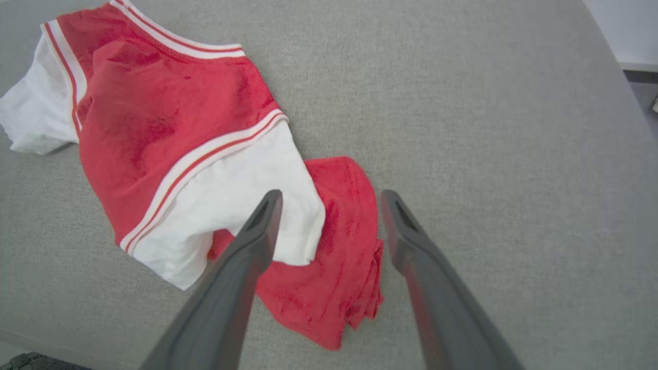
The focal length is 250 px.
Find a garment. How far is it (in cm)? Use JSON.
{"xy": [170, 129], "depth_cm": 20.5}
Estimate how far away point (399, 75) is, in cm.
23.9
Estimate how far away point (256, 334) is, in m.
0.17
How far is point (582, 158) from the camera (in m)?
0.20
